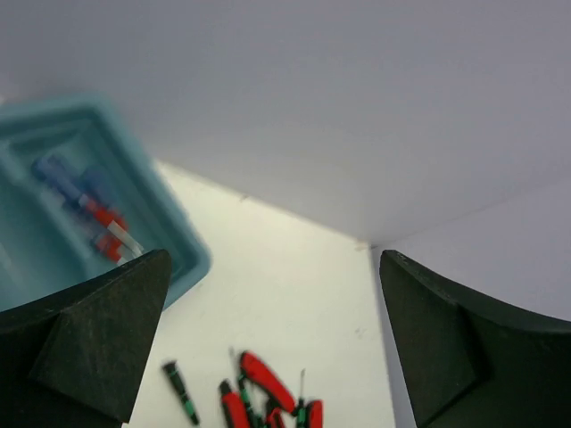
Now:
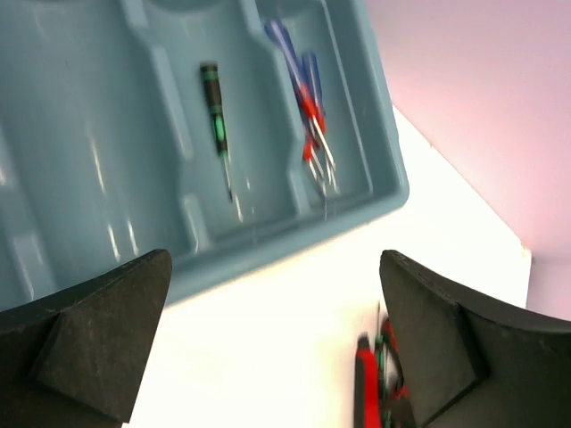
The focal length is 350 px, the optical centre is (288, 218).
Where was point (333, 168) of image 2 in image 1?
hidden
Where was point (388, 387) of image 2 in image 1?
[262, 415]
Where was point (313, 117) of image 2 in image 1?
[112, 222]
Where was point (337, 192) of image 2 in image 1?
hidden
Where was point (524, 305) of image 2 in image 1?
[372, 289]
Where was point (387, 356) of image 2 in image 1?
[253, 389]
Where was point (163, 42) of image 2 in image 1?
out of view
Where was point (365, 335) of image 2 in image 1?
[225, 381]
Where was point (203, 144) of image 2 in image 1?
out of view
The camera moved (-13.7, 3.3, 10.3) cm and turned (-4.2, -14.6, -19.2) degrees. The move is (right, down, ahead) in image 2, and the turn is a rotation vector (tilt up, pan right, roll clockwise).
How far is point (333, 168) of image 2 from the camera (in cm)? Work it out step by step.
In image 1: hidden, so can't triangulate
Depth ≈ 44.7 cm
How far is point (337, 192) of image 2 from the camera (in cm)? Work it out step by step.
In image 1: hidden, so can't triangulate
Depth ≈ 45.1 cm
